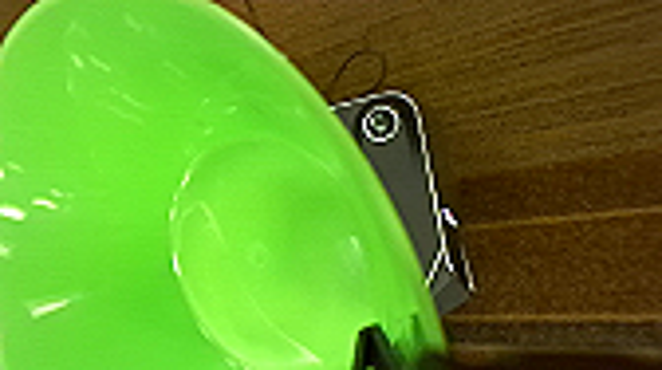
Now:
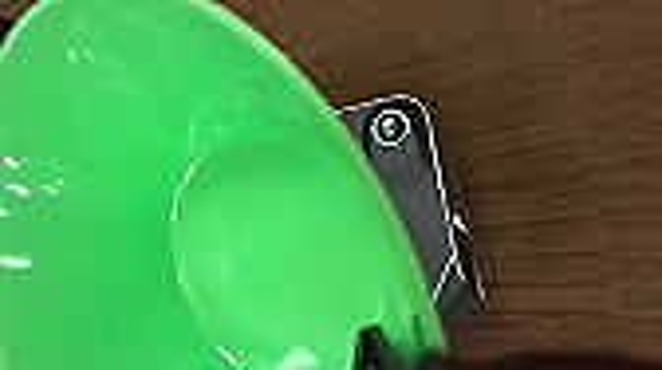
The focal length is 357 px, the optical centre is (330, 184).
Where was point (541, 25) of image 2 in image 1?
out of view
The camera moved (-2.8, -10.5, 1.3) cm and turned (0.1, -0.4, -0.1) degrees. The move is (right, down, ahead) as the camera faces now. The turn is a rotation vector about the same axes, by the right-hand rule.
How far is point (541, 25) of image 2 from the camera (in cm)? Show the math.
Same point in image 1: out of view, so can't triangulate
Estimated depth ≈ 74.3 cm
